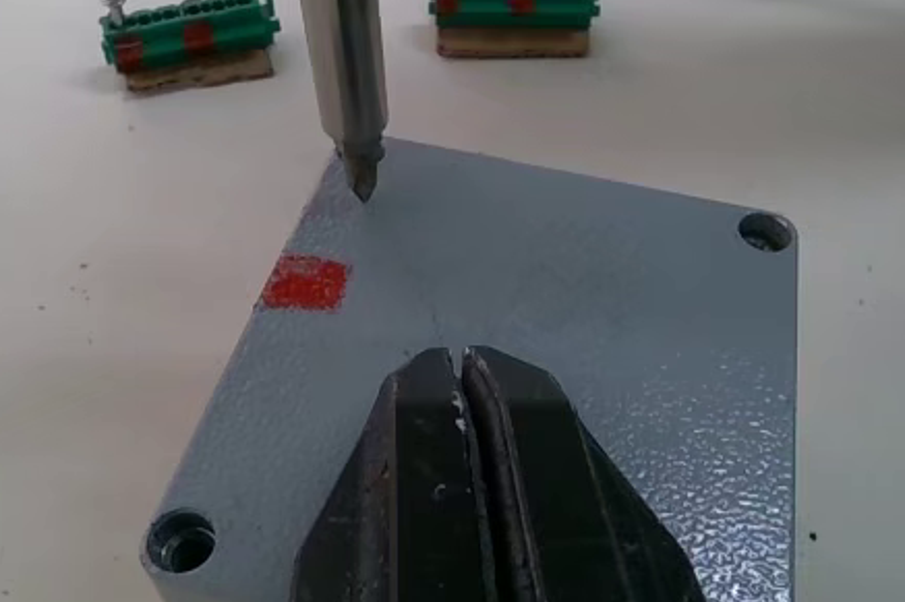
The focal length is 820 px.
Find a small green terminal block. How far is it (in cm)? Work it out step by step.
Location: (228, 23)
Edge pixels: (103, 35), (276, 20)
Size in the image = sqrt((276 - 103)^2 + (35 - 20)^2) = 174 px
Actual size ≈ 4.6 cm
Distance from the camera = focal length * actual size / size in the image = 820 * 4.6 / 174 = 21.7 cm
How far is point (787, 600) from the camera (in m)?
0.09
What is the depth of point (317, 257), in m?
0.11
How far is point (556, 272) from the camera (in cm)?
11.2
